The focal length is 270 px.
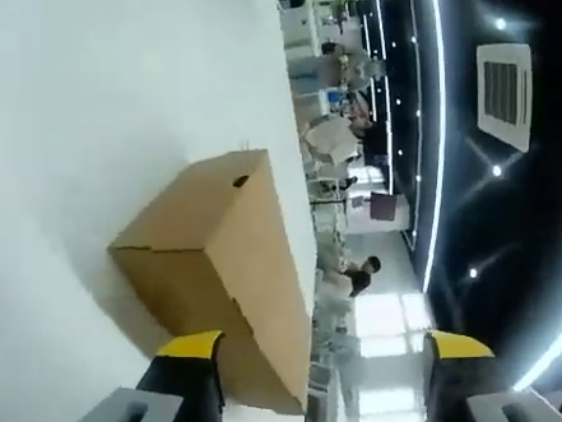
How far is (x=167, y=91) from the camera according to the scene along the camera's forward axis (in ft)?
0.796

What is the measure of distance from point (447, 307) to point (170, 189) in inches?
204.53

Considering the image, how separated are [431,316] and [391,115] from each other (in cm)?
478.9

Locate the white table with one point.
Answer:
(37, 151)

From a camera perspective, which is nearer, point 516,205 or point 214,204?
point 214,204

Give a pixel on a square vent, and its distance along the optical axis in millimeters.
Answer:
[506, 97], 1584 millimeters

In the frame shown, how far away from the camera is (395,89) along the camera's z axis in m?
5.469

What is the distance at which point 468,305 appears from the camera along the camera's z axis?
318.8cm

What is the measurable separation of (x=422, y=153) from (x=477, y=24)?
3.235m

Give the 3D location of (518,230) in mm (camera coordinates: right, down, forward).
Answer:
(2399, 181, 1955)

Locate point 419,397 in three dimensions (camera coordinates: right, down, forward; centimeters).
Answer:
(230.0, 327.9, 340.1)

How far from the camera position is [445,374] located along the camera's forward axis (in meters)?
0.066

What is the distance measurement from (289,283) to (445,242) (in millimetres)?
4583

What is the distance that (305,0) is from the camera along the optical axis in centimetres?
233.3

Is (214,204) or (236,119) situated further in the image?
(236,119)

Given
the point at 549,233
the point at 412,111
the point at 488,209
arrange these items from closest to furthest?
the point at 549,233, the point at 488,209, the point at 412,111

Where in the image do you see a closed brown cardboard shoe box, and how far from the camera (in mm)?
[222, 272], 153 mm

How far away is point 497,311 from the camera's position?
236.5cm

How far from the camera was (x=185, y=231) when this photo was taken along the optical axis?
161mm

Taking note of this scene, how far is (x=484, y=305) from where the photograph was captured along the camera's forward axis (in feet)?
8.812
